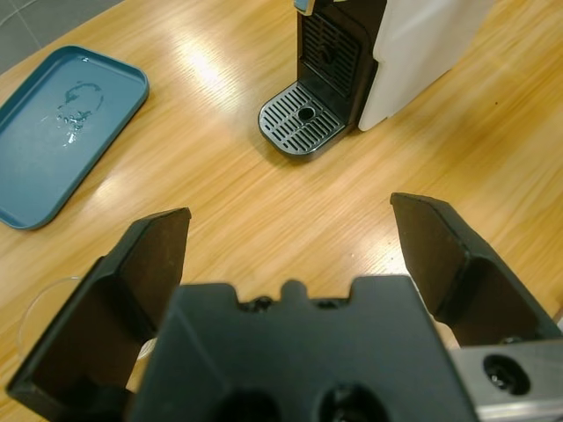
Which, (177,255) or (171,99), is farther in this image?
(171,99)

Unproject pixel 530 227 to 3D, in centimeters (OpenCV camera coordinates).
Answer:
(26.2, -0.1, 27.8)

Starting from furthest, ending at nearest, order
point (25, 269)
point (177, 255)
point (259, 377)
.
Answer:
point (25, 269)
point (177, 255)
point (259, 377)

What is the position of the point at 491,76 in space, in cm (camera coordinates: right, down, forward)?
(26.9, -20.0, 33.8)

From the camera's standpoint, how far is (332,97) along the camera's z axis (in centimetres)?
27.9

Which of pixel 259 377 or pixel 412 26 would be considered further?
pixel 412 26

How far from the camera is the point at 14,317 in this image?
0.850ft

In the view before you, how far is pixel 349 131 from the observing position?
30.7cm

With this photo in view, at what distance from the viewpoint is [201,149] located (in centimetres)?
31.3

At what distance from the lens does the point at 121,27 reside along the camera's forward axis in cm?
37.7

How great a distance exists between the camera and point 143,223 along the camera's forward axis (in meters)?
0.088

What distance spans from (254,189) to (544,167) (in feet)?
1.114

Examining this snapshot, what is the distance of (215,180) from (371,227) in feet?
0.599

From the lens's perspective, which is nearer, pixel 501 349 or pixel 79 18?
pixel 501 349

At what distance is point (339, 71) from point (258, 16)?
0.229m

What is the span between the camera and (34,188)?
0.298 m

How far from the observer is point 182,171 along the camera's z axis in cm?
30.5

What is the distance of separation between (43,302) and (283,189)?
0.273 metres

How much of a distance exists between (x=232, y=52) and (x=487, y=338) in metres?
0.416

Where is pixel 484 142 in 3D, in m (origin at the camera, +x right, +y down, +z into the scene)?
(0.234, -0.101, 0.309)

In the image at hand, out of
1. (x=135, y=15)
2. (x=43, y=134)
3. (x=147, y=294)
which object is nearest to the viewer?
(x=147, y=294)

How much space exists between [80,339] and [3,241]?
0.346 m

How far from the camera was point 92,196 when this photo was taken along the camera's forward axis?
29.7 centimetres
